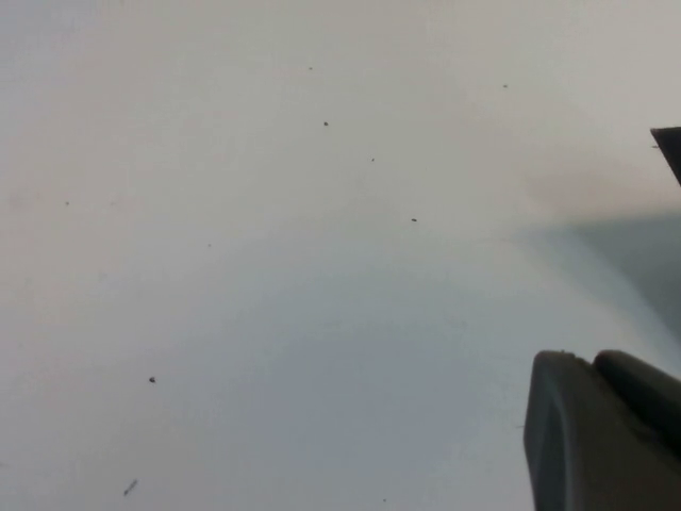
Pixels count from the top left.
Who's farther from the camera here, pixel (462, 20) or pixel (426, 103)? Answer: Pixel (462, 20)
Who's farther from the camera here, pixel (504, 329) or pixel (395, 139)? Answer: Pixel (395, 139)
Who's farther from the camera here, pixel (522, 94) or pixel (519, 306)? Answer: Pixel (522, 94)
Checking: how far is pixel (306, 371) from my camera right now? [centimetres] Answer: 31 centimetres
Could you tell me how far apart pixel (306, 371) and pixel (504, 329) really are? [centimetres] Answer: 10 centimetres
